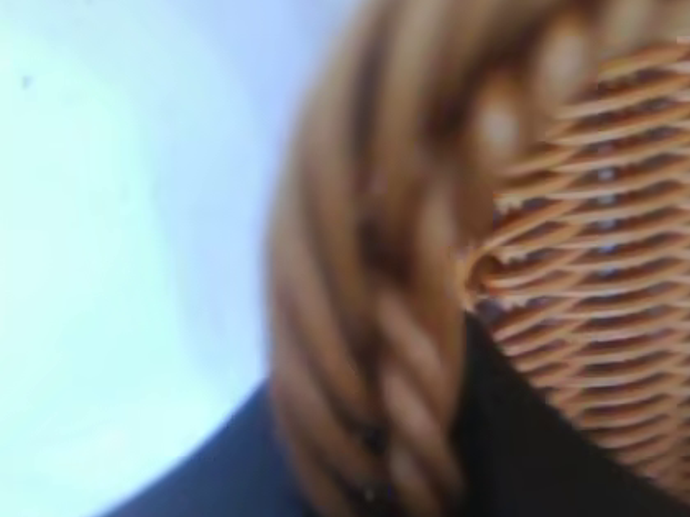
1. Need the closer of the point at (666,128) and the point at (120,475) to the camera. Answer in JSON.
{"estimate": "point at (666,128)"}
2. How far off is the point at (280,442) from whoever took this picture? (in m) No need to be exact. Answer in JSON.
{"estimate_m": 0.09}
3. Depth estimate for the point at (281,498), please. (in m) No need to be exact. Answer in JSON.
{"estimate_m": 0.07}
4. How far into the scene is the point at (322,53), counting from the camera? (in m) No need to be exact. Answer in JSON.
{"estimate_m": 0.14}
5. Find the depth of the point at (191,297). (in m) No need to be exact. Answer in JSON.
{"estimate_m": 0.16}
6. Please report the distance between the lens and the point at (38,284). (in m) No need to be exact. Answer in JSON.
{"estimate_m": 0.16}
